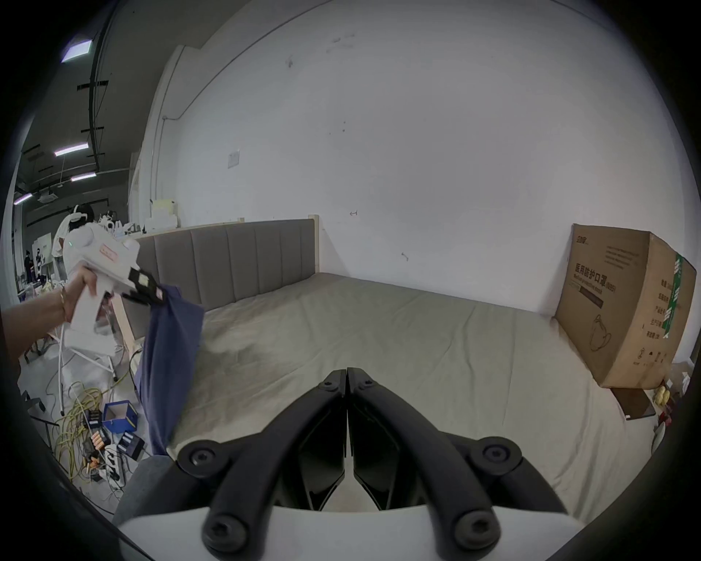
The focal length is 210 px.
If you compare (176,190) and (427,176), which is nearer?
(427,176)

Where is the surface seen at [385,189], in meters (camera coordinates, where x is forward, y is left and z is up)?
(1.069, -0.192, 0.509)

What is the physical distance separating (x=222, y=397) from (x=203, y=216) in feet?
8.63

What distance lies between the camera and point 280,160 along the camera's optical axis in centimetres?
136.2

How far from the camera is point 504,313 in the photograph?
0.79m

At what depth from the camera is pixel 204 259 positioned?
699 mm

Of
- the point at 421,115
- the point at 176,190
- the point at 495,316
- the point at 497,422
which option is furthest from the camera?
the point at 176,190

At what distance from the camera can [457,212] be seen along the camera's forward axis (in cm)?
92.0

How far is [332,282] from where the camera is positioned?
117.0cm

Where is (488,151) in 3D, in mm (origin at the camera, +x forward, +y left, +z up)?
(745, -679, 638)

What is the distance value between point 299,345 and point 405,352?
12.27 inches

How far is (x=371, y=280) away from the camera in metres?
1.26

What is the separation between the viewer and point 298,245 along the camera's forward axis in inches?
46.77

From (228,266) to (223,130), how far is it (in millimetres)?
2046

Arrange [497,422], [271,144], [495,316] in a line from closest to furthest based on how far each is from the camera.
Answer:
[497,422], [495,316], [271,144]

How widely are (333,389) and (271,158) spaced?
1777 mm

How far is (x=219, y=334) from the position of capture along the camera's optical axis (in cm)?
59.9

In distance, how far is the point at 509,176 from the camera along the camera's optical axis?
28.86 inches

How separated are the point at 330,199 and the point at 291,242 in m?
0.38

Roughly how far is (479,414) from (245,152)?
2275 millimetres

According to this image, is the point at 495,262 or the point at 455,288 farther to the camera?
the point at 455,288

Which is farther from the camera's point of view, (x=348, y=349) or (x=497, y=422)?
(x=348, y=349)

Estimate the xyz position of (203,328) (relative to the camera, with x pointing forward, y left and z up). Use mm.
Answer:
(619, 535, -171)
